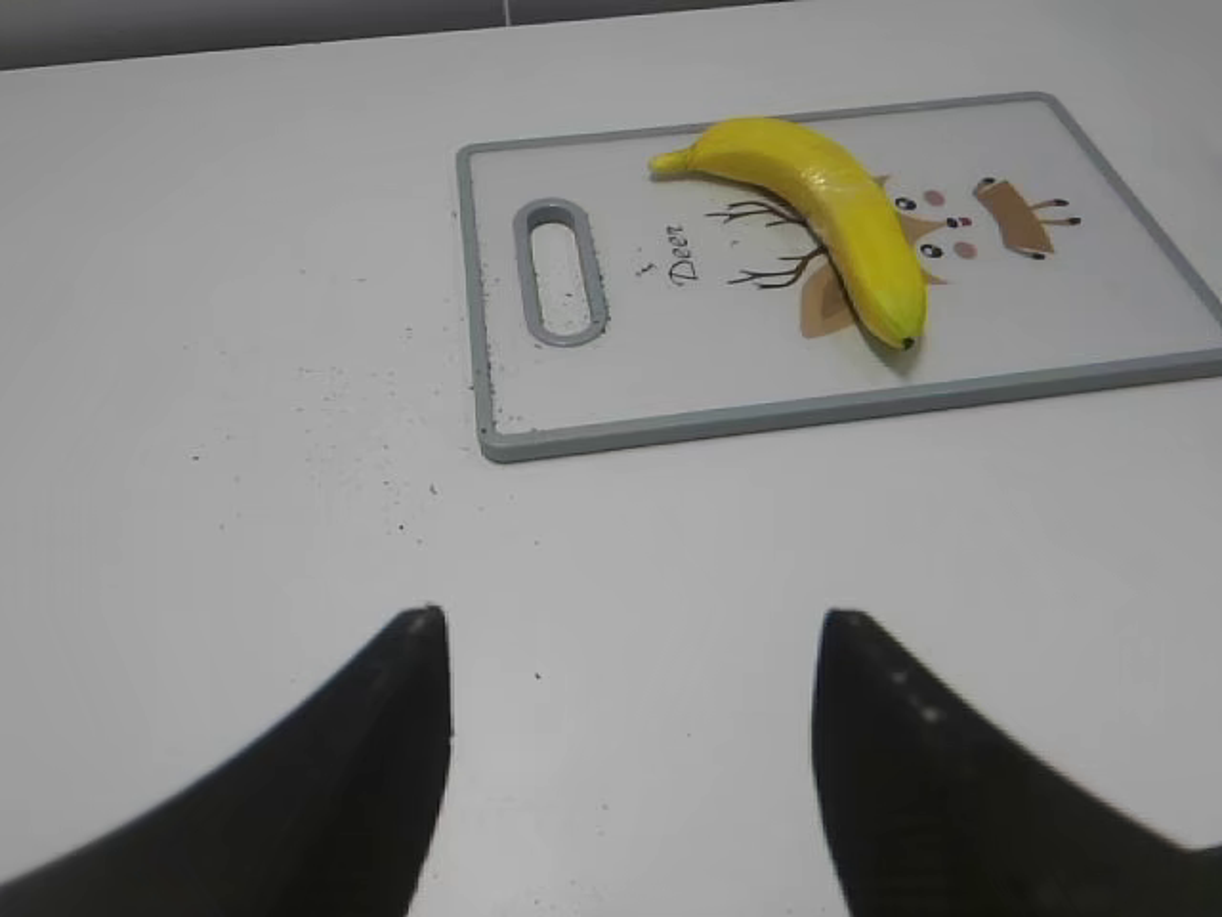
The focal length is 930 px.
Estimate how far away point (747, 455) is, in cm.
41.0
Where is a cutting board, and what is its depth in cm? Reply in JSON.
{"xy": [631, 409], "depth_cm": 42.3}
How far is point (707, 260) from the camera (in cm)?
48.2
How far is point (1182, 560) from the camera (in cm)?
37.1
